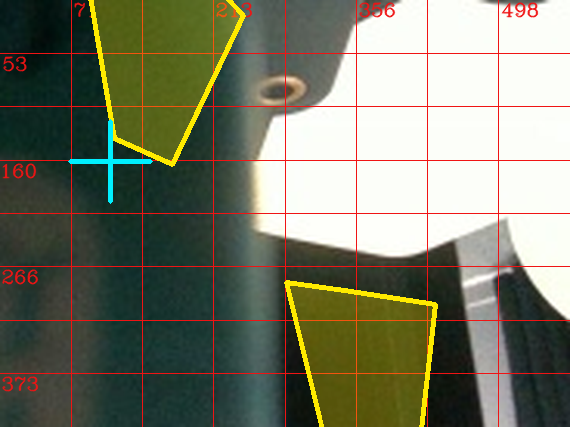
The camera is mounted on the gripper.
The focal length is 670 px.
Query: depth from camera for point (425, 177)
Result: Roughly 53.5 cm.
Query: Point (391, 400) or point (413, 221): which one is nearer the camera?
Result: Point (413, 221).
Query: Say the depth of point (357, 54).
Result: Roughly 38.5 cm.
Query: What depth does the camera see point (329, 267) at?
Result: Roughly 151.2 cm.
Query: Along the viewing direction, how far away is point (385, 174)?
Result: Roughly 52.6 cm.
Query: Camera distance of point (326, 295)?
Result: Roughly 149.2 cm.
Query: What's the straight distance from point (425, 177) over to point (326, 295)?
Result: Roughly 97.8 cm.
